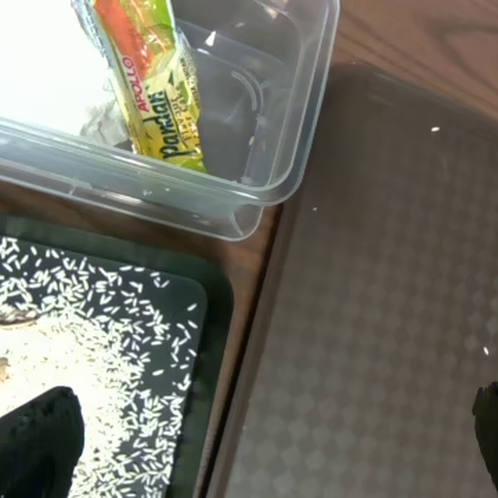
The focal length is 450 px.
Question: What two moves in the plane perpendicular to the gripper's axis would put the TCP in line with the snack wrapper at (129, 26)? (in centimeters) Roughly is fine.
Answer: left by 8 cm, then up by 7 cm

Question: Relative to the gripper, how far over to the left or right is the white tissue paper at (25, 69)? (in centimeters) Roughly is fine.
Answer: left by 15 cm

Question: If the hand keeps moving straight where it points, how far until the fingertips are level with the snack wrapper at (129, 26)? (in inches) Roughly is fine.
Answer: 8 in

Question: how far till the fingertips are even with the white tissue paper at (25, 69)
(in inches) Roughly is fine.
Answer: 9 in

